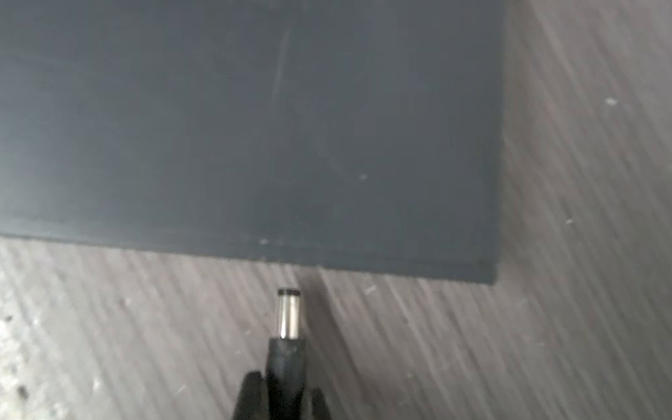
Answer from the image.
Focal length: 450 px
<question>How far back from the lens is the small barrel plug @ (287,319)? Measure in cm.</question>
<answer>9.6</answer>
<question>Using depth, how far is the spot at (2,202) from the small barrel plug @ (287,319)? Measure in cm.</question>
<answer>6.0</answer>
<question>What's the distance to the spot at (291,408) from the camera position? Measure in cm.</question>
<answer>9.2</answer>
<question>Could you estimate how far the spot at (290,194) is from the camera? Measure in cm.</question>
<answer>9.1</answer>
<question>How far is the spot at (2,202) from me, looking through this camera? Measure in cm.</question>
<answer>8.4</answer>
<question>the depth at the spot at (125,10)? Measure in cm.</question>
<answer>8.9</answer>
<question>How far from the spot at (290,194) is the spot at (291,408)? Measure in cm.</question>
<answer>3.9</answer>
